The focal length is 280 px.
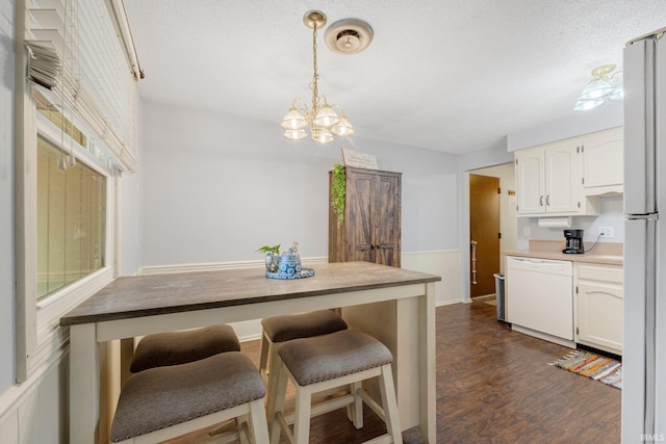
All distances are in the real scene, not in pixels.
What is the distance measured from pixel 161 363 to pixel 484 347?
112 inches

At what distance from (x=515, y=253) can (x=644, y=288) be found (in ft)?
8.84

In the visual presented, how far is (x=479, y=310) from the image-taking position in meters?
4.10

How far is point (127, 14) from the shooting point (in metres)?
1.59

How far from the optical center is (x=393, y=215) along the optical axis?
349 centimetres

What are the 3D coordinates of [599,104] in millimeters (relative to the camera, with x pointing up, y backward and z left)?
(1013, -2383, -2298)

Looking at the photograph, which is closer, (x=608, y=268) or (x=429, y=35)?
(x=429, y=35)

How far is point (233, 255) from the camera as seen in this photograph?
3035 millimetres

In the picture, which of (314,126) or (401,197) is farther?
(401,197)

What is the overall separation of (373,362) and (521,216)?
10.6ft

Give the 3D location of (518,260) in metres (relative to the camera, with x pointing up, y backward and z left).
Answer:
(-0.45, -3.27, -2.19)

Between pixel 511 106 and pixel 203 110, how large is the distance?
3.16 m

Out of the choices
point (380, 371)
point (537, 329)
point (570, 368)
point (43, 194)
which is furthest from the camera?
point (537, 329)

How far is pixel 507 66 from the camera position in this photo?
2090mm

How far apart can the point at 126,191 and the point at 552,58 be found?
3.19 meters

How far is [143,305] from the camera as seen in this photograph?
3.45ft

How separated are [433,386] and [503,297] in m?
2.56

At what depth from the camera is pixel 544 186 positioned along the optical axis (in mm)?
3254

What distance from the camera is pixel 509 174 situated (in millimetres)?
5121

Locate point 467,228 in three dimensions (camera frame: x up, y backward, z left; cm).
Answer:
(-10, -455, -222)

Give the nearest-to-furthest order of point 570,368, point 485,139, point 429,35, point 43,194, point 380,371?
point 43,194, point 380,371, point 429,35, point 570,368, point 485,139

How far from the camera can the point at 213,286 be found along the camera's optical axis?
4.49 ft

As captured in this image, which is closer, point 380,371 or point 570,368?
point 380,371
